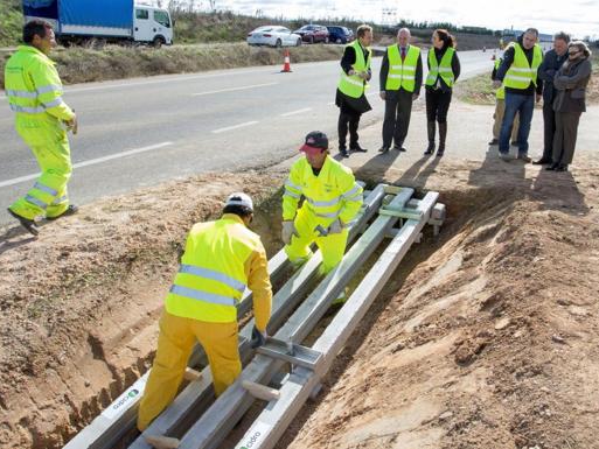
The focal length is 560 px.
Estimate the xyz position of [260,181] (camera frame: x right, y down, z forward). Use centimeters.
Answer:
(-51, -57, 734)

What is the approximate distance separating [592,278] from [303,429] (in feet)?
8.13

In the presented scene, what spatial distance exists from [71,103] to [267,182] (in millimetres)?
7249

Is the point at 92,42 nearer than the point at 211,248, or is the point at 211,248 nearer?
the point at 211,248

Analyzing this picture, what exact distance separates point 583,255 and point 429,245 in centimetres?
245

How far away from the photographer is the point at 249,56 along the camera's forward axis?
82.0ft

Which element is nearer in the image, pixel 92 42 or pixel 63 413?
pixel 63 413

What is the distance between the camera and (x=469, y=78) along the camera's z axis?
19660mm

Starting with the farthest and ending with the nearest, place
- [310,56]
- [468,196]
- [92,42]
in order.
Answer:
[310,56], [92,42], [468,196]

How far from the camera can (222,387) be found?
4345 millimetres

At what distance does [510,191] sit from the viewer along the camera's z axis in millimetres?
6809

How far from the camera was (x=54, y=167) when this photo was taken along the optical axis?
214 inches

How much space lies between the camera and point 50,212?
5755 millimetres

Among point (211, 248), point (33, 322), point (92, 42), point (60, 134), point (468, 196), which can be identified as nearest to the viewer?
point (211, 248)

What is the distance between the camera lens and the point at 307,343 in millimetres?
5897

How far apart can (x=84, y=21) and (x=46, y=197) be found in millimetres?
21077

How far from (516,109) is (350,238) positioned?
3491 mm

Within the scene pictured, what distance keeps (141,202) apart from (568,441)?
194 inches

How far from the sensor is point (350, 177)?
5.34 m

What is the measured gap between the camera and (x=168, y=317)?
12.5ft

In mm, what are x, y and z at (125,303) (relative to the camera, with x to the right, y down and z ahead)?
(-1590, 725, 5072)

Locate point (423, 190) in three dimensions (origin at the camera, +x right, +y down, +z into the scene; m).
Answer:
(1.61, -0.44, 7.39)

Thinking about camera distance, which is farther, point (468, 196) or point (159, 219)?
point (468, 196)
